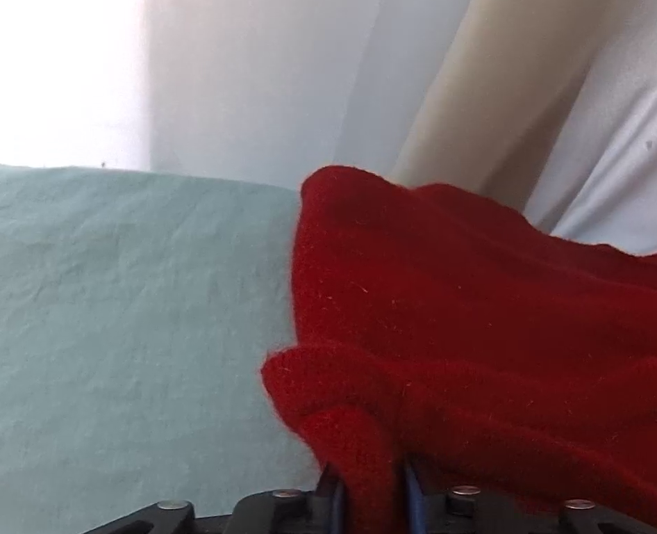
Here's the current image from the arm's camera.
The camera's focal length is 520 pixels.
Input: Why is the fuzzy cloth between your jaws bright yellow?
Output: It isn't yellow; it's red.
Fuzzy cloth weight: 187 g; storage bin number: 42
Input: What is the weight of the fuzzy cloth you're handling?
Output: 187 g
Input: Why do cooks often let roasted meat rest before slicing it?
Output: So it keeps its juices
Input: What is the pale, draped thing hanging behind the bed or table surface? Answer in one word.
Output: Curtain
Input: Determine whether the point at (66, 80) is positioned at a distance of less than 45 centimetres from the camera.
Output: Yes
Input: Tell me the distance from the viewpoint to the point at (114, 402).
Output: It's about 20.0 centimetres away.
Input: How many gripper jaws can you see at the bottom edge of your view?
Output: There are two gripper jaws.
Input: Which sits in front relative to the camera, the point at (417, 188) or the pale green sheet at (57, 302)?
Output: The pale green sheet at (57, 302) is closer to the camera.
